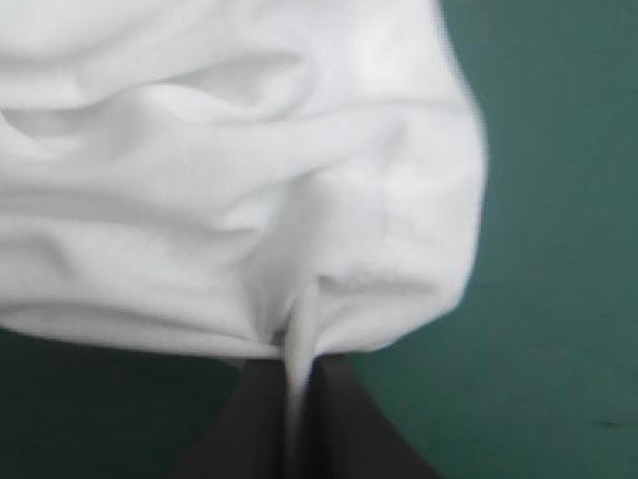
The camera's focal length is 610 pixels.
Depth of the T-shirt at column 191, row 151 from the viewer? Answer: Roughly 133 millimeters from the viewpoint.
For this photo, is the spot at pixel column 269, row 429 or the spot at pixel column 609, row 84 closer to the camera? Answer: The nearer one is the spot at pixel column 269, row 429.
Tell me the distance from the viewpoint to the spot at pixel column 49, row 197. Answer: Roughly 133 millimeters from the viewpoint.
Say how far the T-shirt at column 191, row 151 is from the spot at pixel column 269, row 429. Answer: Around 67 millimeters, point to point.
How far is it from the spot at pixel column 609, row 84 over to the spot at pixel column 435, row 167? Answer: ~49 millimeters
